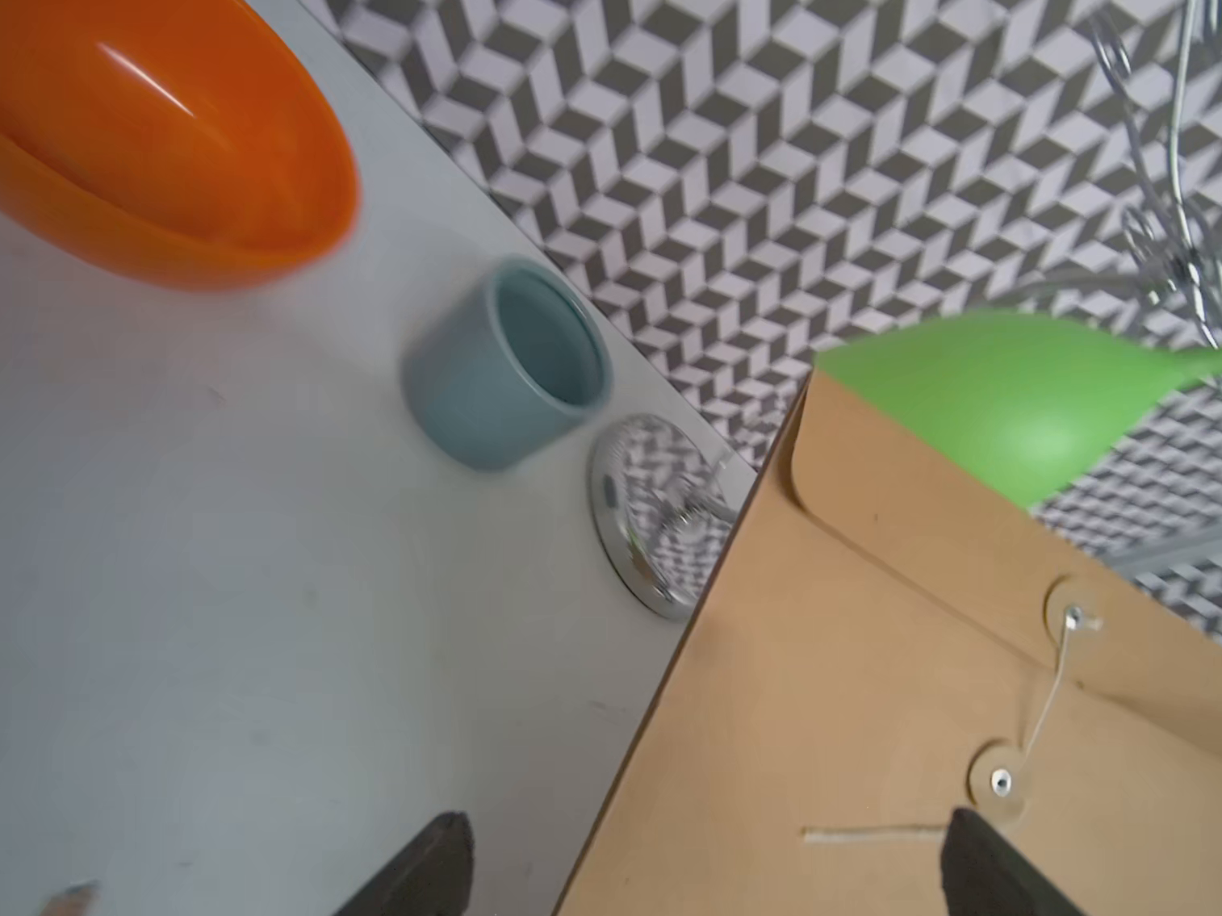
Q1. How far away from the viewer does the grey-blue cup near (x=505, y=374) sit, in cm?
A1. Approx. 26.5 cm

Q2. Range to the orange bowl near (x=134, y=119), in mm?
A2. Approx. 227 mm

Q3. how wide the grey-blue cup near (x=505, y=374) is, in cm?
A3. Approx. 11.3 cm

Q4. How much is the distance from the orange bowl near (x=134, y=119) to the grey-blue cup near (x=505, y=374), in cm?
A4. Approx. 17.6 cm

